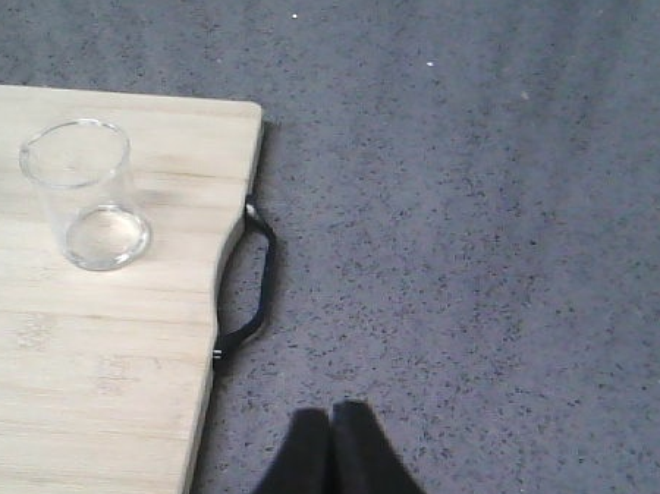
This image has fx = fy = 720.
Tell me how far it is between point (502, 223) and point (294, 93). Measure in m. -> ~0.178 m
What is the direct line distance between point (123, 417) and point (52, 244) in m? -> ~0.118 m
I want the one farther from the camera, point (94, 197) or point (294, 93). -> Point (294, 93)
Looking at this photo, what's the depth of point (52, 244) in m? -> ~0.383 m
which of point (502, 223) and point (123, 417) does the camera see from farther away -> Point (502, 223)
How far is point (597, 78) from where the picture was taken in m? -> ~0.526 m
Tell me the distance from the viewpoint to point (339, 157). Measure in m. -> ~0.460 m
